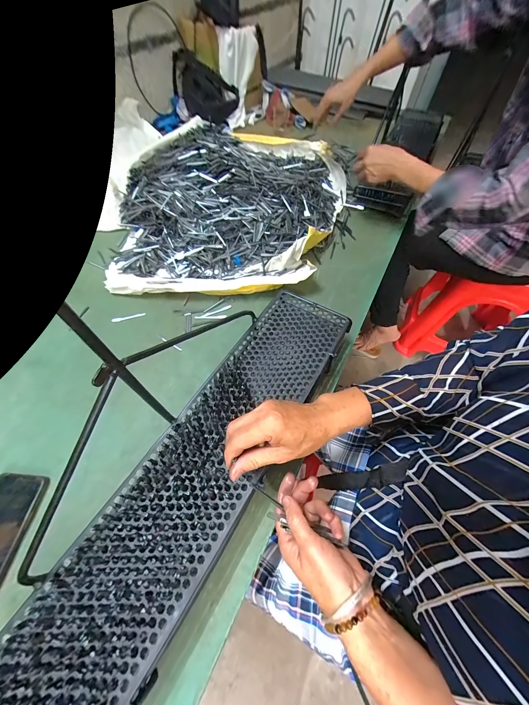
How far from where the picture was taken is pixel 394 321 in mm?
1067

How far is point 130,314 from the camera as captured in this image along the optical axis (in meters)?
0.553

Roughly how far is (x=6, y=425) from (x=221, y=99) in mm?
1369

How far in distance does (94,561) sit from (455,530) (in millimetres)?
356

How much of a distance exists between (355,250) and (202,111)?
3.169 feet

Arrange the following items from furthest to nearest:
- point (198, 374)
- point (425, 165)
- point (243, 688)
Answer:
point (243, 688), point (425, 165), point (198, 374)

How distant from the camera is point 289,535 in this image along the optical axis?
0.278m

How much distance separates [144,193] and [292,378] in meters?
0.662

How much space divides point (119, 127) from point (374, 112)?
111.7cm

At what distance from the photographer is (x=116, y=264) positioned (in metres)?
0.616

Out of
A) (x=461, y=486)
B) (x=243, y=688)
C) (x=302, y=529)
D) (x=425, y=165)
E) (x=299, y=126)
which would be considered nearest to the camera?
(x=461, y=486)

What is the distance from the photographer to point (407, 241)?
30.01 inches

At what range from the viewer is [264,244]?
0.616 m

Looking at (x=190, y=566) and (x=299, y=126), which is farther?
(x=299, y=126)

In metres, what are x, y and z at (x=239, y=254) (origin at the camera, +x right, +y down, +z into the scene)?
(-0.061, -0.237, 0.607)

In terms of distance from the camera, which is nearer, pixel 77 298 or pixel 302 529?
pixel 302 529

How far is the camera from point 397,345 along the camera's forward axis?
120.3 centimetres

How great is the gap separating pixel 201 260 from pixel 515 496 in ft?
2.047

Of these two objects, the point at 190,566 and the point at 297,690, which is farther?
the point at 297,690

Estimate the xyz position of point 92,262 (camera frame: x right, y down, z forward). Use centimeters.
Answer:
(-43.4, -22.7, 63.7)

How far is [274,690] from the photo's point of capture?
687 mm

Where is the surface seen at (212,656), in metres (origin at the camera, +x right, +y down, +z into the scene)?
(-0.058, 0.344, 0.285)

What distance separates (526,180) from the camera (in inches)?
18.18
